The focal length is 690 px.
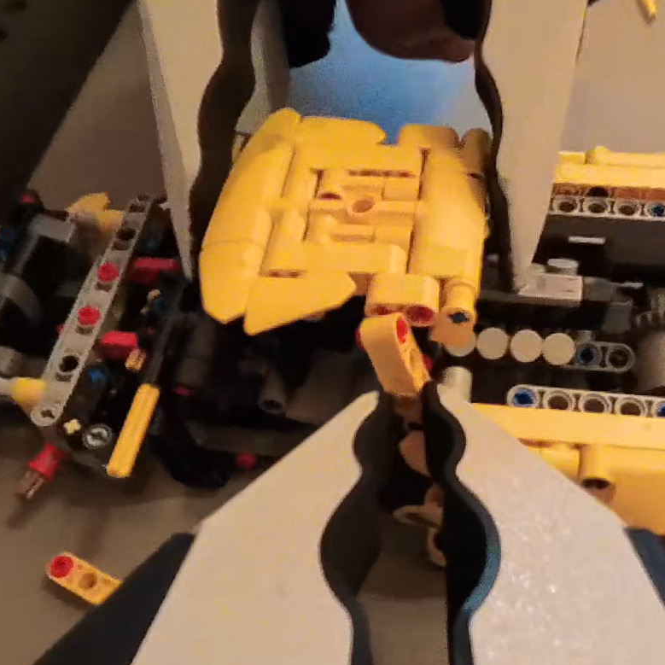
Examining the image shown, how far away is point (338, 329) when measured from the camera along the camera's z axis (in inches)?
6.86

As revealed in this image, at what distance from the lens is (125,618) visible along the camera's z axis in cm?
8.0

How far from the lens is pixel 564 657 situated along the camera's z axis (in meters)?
0.068

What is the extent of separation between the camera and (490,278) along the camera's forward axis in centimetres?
17.1

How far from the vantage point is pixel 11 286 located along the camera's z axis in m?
0.215

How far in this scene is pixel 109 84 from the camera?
32.7cm

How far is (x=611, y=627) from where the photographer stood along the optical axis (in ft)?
0.233

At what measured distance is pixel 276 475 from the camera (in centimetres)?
10.6

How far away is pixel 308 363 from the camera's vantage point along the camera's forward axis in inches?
7.32
